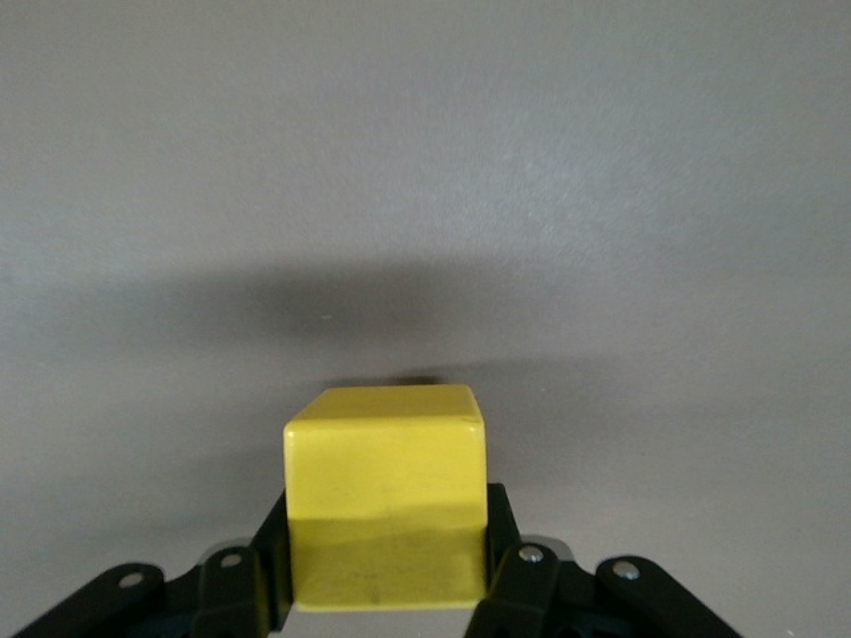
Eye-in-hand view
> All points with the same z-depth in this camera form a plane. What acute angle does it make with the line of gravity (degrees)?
82
